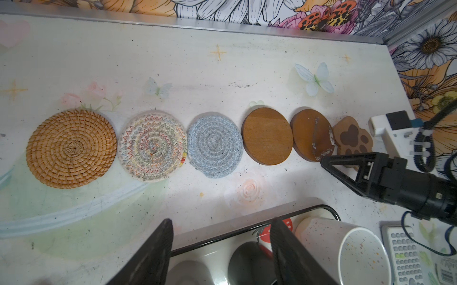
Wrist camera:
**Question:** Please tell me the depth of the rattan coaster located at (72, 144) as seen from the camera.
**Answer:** 23.1 cm

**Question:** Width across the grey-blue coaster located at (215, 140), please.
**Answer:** 10.0 cm

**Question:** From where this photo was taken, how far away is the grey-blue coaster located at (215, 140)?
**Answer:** 28.8 cm

